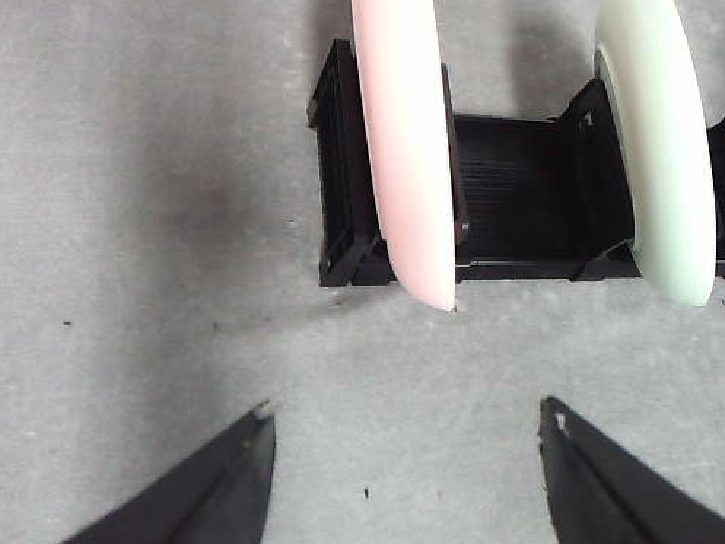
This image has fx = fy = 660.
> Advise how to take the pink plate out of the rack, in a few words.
Pinch its rim and ease it out along its slot
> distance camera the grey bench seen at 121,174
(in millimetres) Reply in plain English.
Roughly 387 millimetres.
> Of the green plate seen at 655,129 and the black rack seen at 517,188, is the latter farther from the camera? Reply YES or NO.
YES
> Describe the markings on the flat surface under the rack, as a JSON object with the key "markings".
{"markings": "small dark specks"}
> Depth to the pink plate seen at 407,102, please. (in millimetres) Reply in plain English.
Roughly 250 millimetres.
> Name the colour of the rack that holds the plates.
Black
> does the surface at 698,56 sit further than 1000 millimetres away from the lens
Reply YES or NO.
NO
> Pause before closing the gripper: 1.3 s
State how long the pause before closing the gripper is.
1.3 s
